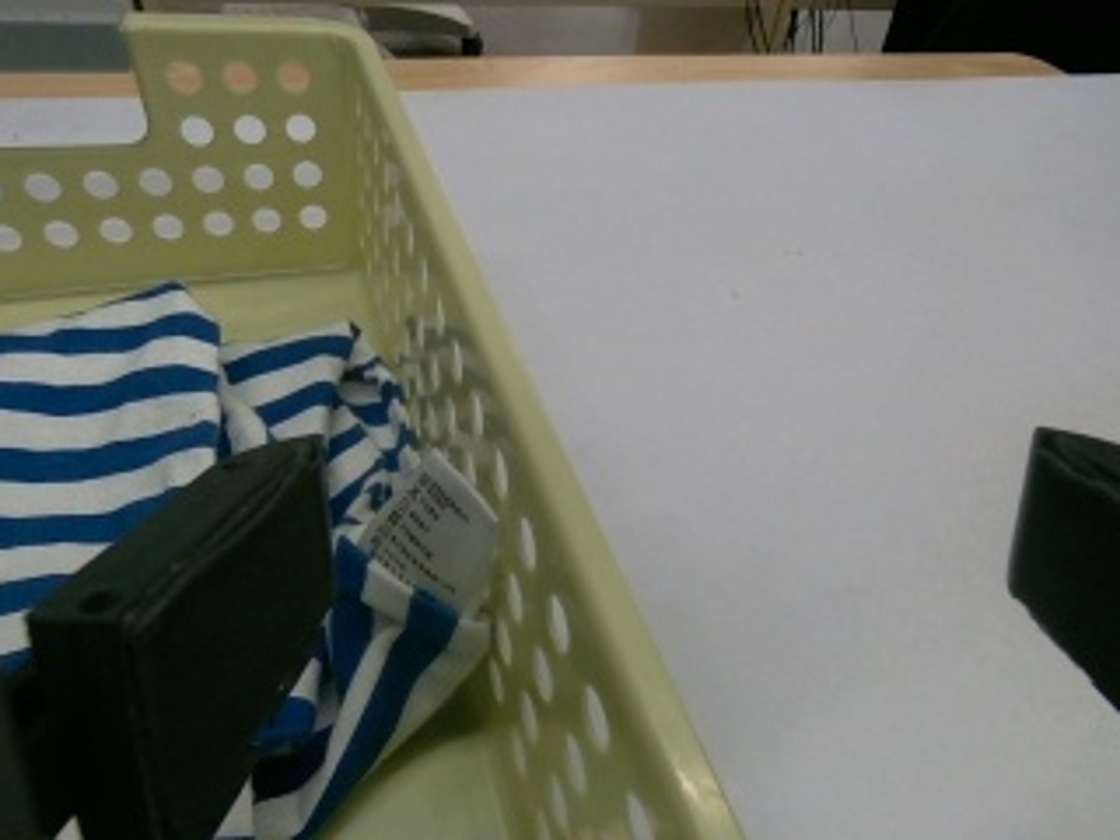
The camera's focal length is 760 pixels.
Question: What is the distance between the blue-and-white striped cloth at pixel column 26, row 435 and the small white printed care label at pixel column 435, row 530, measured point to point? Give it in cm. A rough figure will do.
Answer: I'd say 11 centimeters.

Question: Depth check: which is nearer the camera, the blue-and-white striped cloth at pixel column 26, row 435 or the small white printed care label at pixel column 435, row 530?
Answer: The small white printed care label, it seems.

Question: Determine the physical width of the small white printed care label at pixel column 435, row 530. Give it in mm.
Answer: 24 millimeters or so.

